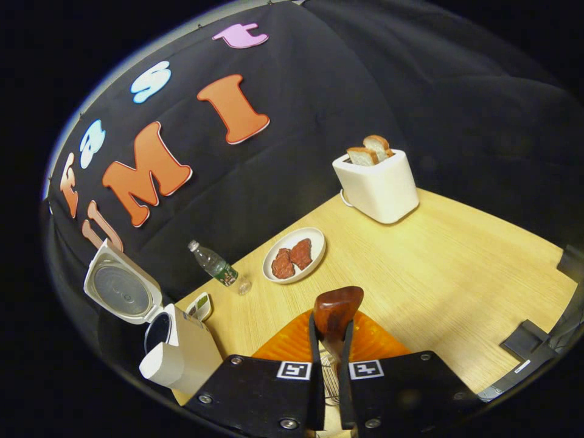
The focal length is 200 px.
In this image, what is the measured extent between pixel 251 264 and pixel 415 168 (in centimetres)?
78.3

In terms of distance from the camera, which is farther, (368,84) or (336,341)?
(368,84)

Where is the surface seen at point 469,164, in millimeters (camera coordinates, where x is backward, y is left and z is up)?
(-431, -591, 225)

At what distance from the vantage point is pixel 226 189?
65.2cm

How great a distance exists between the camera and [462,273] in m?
0.209

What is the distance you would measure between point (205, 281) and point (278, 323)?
552 millimetres

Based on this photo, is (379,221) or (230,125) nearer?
(379,221)

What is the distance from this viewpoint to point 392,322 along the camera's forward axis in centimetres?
22.8

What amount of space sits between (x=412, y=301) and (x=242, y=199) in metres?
0.618

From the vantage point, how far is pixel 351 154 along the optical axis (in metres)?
0.404

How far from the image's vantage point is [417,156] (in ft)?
2.047

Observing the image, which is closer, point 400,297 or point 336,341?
point 336,341

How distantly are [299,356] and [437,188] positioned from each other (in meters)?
0.850

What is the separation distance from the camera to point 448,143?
461 mm

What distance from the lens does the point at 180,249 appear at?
691 millimetres

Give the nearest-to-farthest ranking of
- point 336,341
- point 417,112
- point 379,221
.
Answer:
point 336,341 → point 379,221 → point 417,112

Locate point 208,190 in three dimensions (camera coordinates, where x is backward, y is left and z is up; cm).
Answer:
(-63.4, 29.8, 11.4)

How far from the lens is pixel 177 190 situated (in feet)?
1.975

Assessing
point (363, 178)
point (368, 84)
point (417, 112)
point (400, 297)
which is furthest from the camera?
point (368, 84)

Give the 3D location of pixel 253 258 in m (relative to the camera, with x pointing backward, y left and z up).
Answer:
(-0.679, 0.142, -0.157)

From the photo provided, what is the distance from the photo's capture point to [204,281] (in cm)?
77.9

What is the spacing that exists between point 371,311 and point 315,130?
0.645 metres

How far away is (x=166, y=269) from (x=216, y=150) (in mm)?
606
